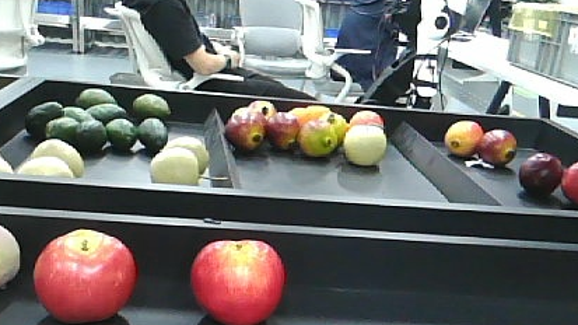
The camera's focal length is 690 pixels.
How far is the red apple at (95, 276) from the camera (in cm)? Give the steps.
Actual size ≈ 10.0 cm
Edges: (34, 276), (136, 276)
Size in pixels = 136 - 34 = 102 px
Depth = focal length * actual size / size in pixels = 690 * 10.0 / 102 = 67.6 cm
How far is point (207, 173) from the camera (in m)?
1.258
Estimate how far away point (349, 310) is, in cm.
80.7
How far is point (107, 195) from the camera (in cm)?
91.0
